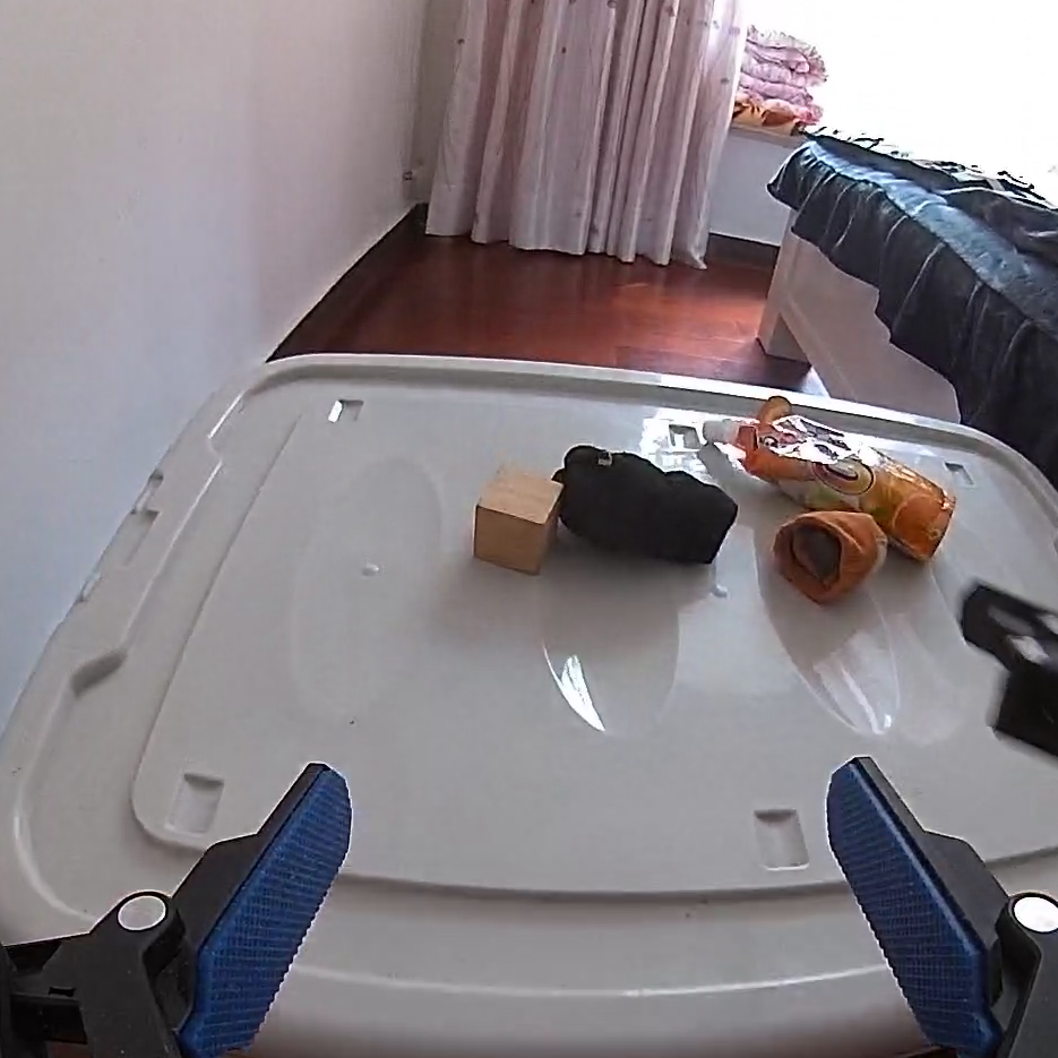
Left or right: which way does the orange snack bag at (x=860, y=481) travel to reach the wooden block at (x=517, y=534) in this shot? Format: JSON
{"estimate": "left"}
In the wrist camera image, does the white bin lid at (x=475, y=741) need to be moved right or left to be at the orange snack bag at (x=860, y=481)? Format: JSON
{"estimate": "right"}
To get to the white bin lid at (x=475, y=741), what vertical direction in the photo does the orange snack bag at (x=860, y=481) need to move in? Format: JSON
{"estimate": "down"}
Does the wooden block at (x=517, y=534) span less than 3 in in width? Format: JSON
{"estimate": true}
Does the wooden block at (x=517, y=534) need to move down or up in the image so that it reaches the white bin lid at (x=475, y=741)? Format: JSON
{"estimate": "down"}
